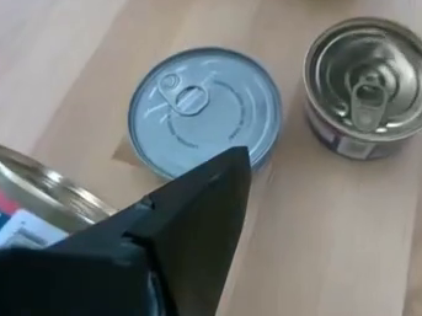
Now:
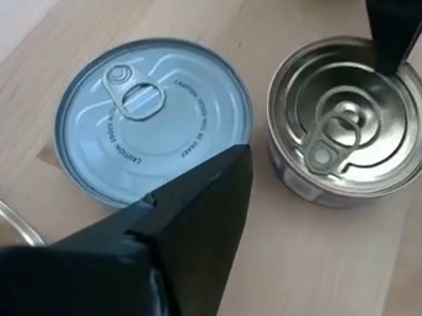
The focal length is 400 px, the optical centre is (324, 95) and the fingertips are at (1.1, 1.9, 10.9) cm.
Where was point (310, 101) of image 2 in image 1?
[339, 76]
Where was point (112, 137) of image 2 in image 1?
[172, 131]
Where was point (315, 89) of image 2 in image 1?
[340, 66]
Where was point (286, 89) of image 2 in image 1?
[316, 69]
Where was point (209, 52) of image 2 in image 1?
[237, 54]
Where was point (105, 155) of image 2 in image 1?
[169, 145]
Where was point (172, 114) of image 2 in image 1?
[217, 108]
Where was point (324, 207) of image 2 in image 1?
[367, 161]
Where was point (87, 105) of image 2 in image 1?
[149, 109]
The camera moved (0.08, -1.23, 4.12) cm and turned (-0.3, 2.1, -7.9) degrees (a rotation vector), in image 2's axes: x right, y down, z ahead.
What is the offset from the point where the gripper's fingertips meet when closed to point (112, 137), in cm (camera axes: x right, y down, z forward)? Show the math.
In image 1: (172, 131)
Lens distortion: small
With the camera's turn undone = (172, 131) rotated by (0.3, -2.1, 7.9) degrees = (152, 107)
Disparity in x = 152 - 112 = 40 px
Pixels from centre = 152 - 324 = -172 px
Depth = (focal length × move right - pixels from centre × move ahead) / disparity = (400 × 0.08 - (-172) × 4.12) / 40 = (32 - (-708.64)) / 40 = 740.64 / 40 = 18.5 cm
Right of the camera = (x - centre x) × depth / focal length = (112 - 324) × 18.5 / 400 = -9.8 cm
Down from the camera = (y - centre y) × depth / focal length = (137 - 95) × 18.5 / 400 = 1.9 cm
From the fingertips = (right, down, depth) - fingertips = (-9.8, 1.9, 18.5) - (1.1, 1.9, 10.9) = (-10.9, 0.0, 7.6) cm
Would the fingertips close on that exact spot? no
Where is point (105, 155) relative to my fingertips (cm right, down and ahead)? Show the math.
In image 1: (169, 145)
Lens distortion: small
With the camera's turn undone = (169, 145) rotated by (0.3, -2.1, 7.9) degrees = (147, 121)
Disparity in x = 147 - 105 = 42 px
Pixels from centre = 147 - 324 = -177 px
Depth = (focal length × move right - pixels from centre × move ahead) / disparity = (400 × 0.08 - (-177) × 4.12) / 42 = (32 - (-729.24)) / 42 = 761.24 / 42 = 18.1 cm
Right of the camera = (x - centre x) × depth / focal length = (105 - 324) × 18.1 / 400 = -9.9 cm
Down from the camera = (y - centre y) × depth / focal length = (155 - 95) × 18.1 / 400 = 2.7 cm
From the fingertips = (right, down, depth) - fingertips = (-9.9, 2.7, 18.1) - (1.1, 1.9, 10.9) = (-11.0, 0.8, 7.2) cm
Would the fingertips close on that exact spot? no
